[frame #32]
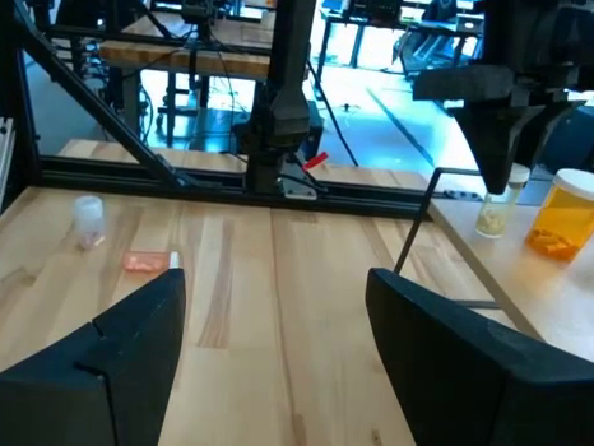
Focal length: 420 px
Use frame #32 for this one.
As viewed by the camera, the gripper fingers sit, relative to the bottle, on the left.
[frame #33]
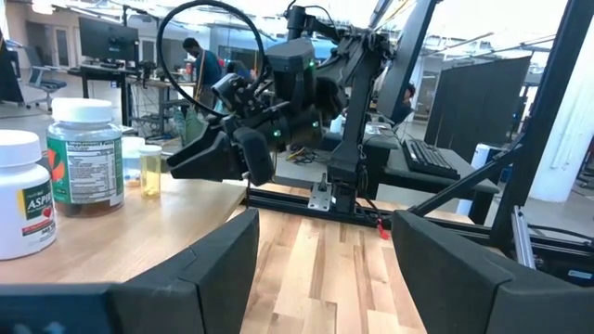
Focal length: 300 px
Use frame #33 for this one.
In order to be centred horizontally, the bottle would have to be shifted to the right.
